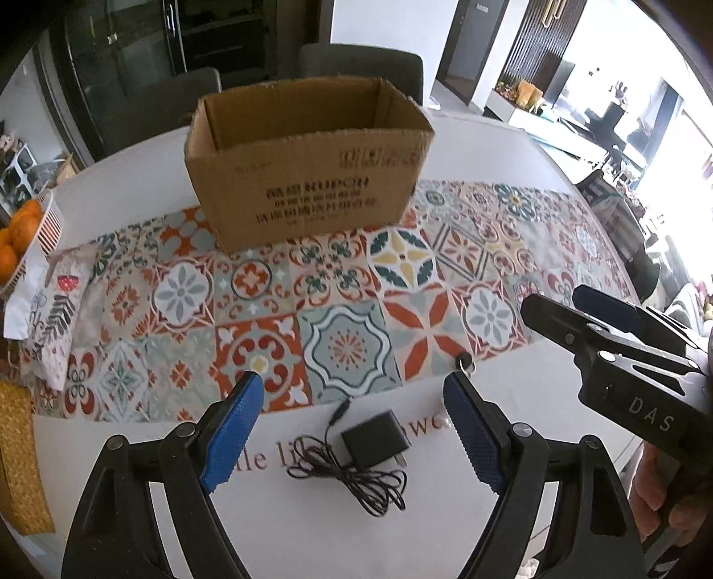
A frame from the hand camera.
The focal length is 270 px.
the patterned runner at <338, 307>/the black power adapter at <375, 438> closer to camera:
black power adapter
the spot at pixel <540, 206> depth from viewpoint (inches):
16.9
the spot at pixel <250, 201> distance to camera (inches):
9.5
